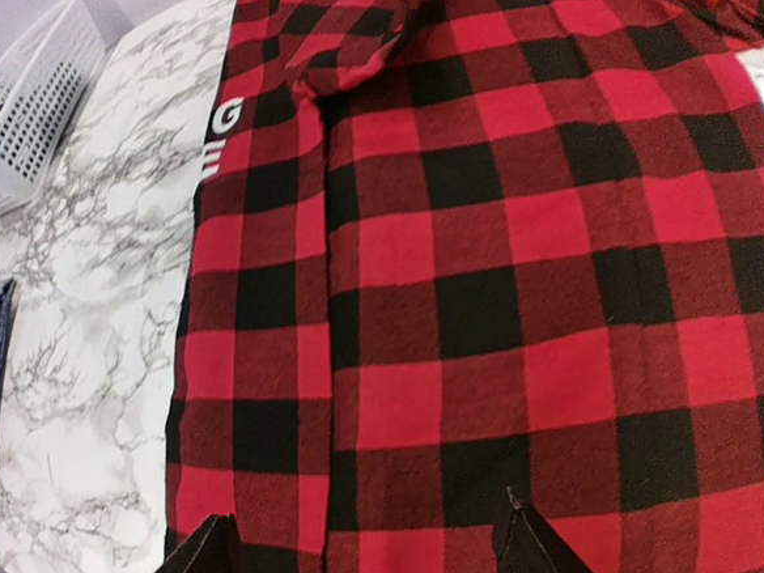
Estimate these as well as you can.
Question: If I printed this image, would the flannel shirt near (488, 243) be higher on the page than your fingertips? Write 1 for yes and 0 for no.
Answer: 1

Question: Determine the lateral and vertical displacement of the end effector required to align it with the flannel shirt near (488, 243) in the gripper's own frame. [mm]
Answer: 68 right, 22 up

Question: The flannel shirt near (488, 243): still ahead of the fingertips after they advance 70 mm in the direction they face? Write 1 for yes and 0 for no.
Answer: 1

